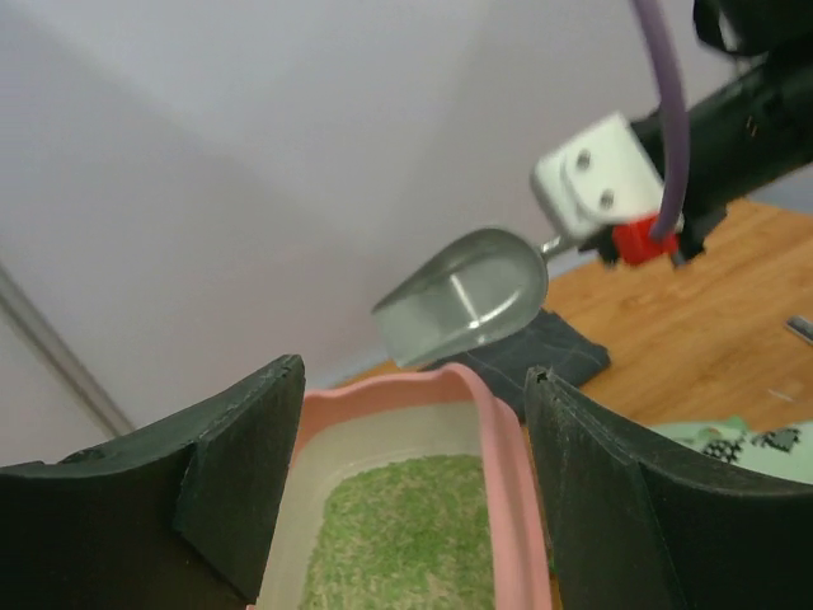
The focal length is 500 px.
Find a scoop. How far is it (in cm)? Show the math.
Position in the image: (480, 289)
Edge pixels: (377, 329), (545, 262)
Size in the image = √((545 − 377)² + (329 − 262)²) = 181 px
True size ≈ 13.9 cm
Distance = focal length × true size ÷ size in the image = 500 × 13.9 ÷ 181 = 38.4 cm
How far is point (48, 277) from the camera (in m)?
0.64
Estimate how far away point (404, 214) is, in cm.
77.6
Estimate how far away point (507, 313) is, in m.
0.38
